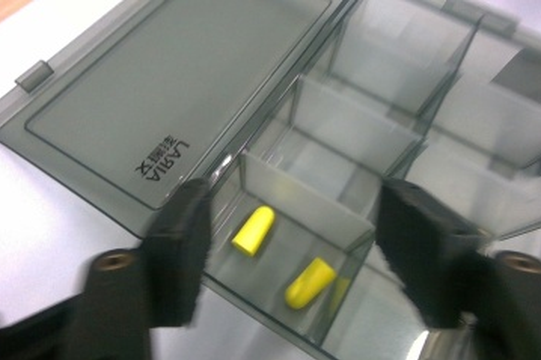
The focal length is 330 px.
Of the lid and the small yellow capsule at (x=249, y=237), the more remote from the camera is the lid.
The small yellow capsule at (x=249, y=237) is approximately 1.1 cm in width.
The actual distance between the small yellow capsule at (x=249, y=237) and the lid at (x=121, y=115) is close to 10.7 cm.
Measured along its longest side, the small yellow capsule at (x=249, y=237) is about 2.4 cm.
